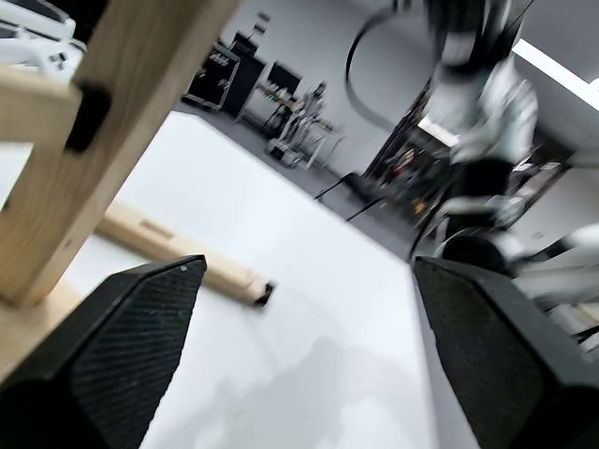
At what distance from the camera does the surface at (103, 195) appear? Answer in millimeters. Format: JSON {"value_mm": 138}
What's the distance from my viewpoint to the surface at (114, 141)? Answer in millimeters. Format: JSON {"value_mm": 122}
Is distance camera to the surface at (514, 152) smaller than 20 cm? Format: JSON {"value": false}
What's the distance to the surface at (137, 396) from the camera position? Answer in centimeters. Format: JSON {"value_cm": 6.0}
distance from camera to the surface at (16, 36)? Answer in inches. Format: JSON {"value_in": 17.5}
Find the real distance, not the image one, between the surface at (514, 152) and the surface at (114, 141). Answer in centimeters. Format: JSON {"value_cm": 33.2}
